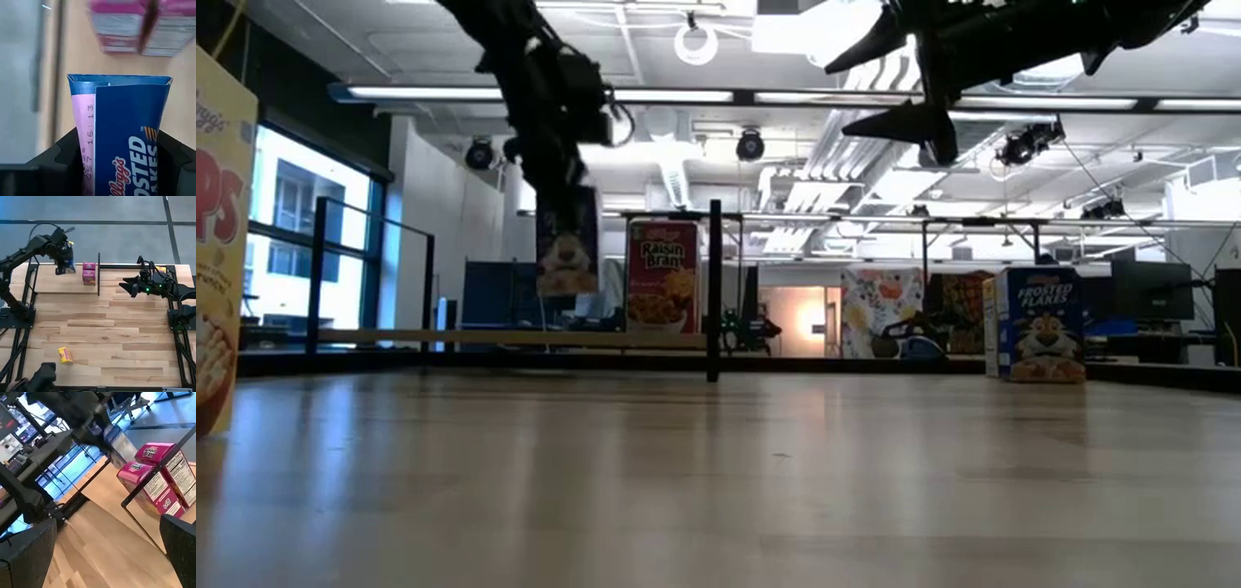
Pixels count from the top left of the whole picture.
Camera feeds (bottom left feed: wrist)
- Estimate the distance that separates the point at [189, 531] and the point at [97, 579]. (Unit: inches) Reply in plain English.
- It comes to 15.3 in.
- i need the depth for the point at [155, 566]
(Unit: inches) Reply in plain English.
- Roughly 14.3 in from the viewpoint.
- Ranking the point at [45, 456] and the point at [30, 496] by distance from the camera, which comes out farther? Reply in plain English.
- The point at [45, 456] is deeper.
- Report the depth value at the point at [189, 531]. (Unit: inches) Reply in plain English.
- About 3.2 in.
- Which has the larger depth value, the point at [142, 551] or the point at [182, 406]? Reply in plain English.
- Probably the point at [182, 406].
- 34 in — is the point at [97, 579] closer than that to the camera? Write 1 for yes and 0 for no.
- 1
